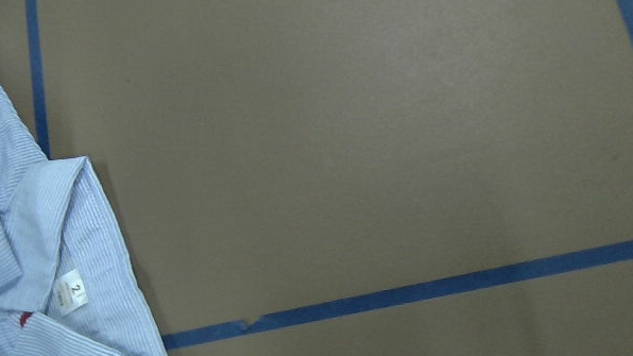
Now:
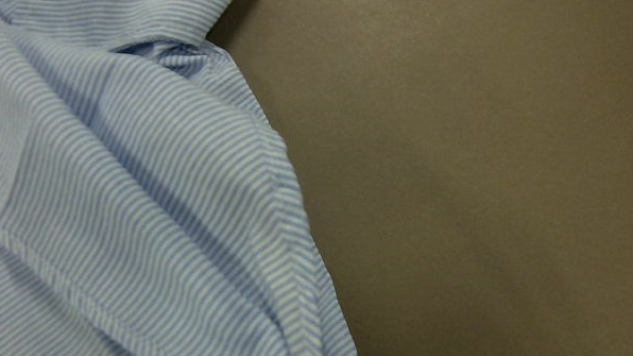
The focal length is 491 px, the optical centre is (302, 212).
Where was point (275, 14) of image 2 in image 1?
out of view
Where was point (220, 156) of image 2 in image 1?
out of view
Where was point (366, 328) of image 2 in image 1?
out of view
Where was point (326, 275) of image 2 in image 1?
out of view
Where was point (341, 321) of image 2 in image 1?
out of view
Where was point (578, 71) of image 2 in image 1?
out of view
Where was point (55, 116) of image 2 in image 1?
out of view
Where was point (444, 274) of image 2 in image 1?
out of view
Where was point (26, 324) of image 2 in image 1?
out of view
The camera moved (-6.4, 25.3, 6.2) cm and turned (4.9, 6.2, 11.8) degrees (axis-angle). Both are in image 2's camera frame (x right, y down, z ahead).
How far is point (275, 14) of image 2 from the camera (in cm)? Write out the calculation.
Match in image 1: out of view, so can't triangulate
Depth ~ 22.2 cm
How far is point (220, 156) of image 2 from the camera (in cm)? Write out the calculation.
Match in image 1: out of view, so can't triangulate
Depth ~ 16.6 cm
